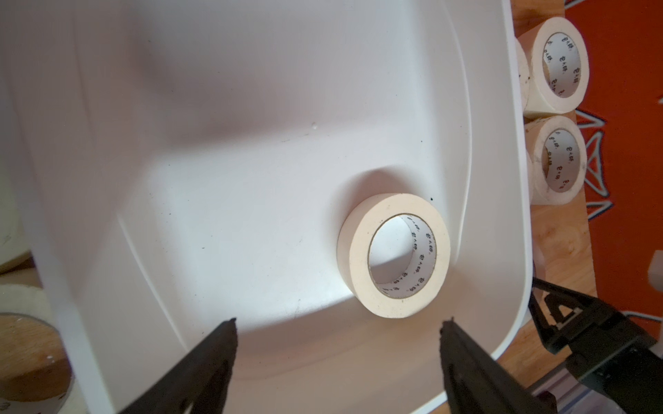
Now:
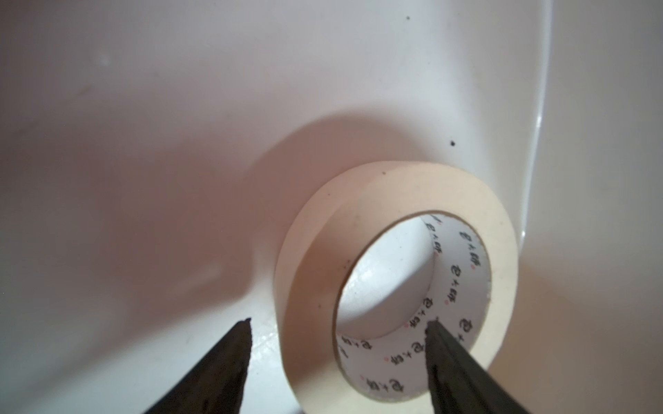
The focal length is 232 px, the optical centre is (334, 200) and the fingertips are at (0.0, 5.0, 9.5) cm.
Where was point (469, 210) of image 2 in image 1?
[431, 222]
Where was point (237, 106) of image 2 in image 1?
[348, 155]
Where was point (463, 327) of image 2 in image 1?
[420, 281]
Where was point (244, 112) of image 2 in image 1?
[350, 158]
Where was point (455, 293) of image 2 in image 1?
[419, 268]
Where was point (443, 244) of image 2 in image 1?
[418, 243]
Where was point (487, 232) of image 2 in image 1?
[437, 235]
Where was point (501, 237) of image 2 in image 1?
[443, 240]
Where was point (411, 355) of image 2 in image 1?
[393, 290]
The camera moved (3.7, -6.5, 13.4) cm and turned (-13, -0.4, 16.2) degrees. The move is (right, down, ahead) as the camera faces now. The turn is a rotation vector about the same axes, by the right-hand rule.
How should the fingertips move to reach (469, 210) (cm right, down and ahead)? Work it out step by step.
Match in image 1: (431, 222)
Lens distortion: small
Without the rotation = (431, 222) rotated by (13, 0.4, -16.2) degrees = (429, 141)
Parallax in y = 141 - 210 = -69 px
Pixels from centre = 141 - 200 = -59 px
Depth = (focal length * move down - pixels from centre * move ahead) / parallax = (232 * (-6.5) - (-59) * 13.4) / (-69) = (-1508 - (-790.6)) / (-69) = -717.4 / (-69) = 10.4 cm
Right of the camera = (x - centre x) * depth / focal length = (469 - 334) * 10.4 / 232 = 6.1 cm
Down from the camera = (y - centre y) * depth / focal length = (210 - 200) * 10.4 / 232 = 0.4 cm
Offset = (right, down, depth) - fingertips = (6.1, 0.4, 10.4) - (0.0, 5.0, 9.5) = (6.1, -4.6, 0.9) cm
Between the fingers? no
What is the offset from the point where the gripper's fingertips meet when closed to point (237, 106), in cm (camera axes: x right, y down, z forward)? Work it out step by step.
Match in image 1: (348, 155)
Lens distortion: small
Without the rotation = (348, 155) rotated by (13, 0.4, -16.2) degrees = (329, 95)
Parallax in x = 329 - 237 = 92 px
Pixels from centre = 329 - 334 = -5 px
Depth = (focal length * move right - pixels from centre * move ahead) / parallax = (232 * 3.7 - (-5) * 13.4) / 92 = (858.4 - (-67)) / 92 = 925.4 / 92 = 10.1 cm
Right of the camera ~ -4.2 cm
Down from the camera ~ -3.8 cm
Offset = (right, down, depth) - fingertips = (-4.2, -3.8, 10.1) - (0.0, 5.0, 9.5) = (-4.2, -8.8, 0.6) cm
Between the fingers? no
